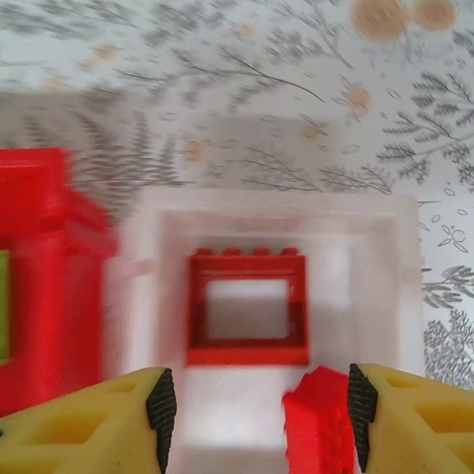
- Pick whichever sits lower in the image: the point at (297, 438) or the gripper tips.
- The point at (297, 438).
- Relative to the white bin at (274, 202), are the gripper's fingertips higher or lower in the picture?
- Lower.
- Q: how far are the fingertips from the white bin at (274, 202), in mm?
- Approximately 89mm.
